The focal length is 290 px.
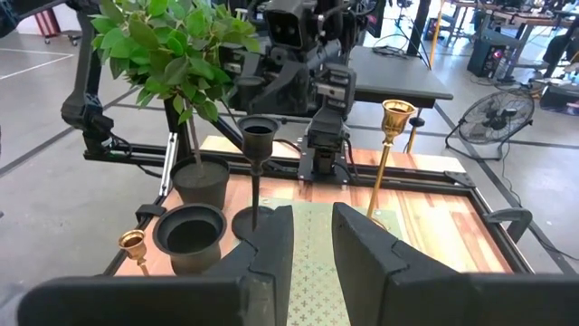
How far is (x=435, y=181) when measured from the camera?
2.473 feet

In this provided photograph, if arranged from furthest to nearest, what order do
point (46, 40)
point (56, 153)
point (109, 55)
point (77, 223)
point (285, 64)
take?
point (46, 40)
point (56, 153)
point (77, 223)
point (109, 55)
point (285, 64)

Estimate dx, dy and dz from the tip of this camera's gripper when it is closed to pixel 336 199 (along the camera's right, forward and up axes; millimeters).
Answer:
(108, 585, -64)

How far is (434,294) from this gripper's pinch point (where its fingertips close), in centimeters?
6.3

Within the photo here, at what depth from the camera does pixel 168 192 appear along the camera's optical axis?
0.688 meters

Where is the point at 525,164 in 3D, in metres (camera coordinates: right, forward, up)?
(2.047, 2.484, 0.003)

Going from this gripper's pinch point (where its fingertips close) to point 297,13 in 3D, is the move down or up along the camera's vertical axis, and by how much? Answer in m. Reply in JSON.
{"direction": "up", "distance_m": 0.179}

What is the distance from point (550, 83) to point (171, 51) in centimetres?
459.2

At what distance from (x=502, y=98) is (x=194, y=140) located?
2649mm

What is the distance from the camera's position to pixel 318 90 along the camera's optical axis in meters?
0.339

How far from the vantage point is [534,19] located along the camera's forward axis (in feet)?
12.438

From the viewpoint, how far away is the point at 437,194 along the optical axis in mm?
725

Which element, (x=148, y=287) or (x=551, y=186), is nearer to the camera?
(x=148, y=287)

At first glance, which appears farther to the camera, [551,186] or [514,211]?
[551,186]

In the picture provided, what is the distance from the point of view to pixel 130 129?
8.663 feet

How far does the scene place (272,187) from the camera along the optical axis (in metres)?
0.719

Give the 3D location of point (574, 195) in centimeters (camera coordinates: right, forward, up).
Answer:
(214.6, 215.8, -22.6)

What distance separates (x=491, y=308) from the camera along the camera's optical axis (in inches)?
1.44

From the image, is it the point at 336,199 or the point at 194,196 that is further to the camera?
the point at 336,199

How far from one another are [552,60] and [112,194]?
16.955ft

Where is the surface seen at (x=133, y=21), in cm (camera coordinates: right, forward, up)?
(-17.9, 33.9, 16.7)

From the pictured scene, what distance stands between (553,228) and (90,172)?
3144mm

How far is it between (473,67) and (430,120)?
88.45 inches

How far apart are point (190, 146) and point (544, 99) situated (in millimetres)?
4381

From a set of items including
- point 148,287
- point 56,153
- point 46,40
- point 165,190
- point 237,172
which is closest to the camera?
point 148,287

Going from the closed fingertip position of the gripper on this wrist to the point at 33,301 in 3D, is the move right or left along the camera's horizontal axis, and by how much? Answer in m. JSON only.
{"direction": "left", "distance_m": 0.040}

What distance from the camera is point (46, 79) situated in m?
3.478
